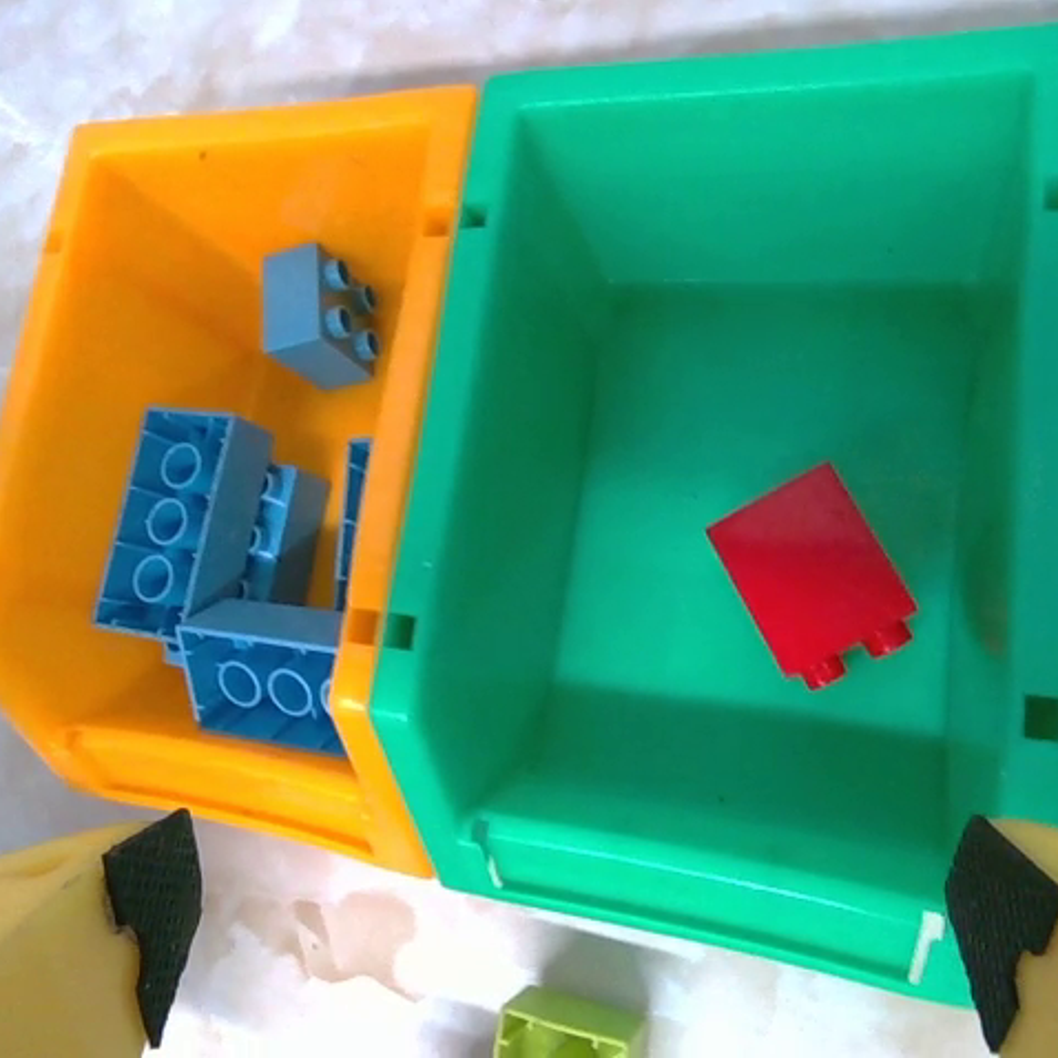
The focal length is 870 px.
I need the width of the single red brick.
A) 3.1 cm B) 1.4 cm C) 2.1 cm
A
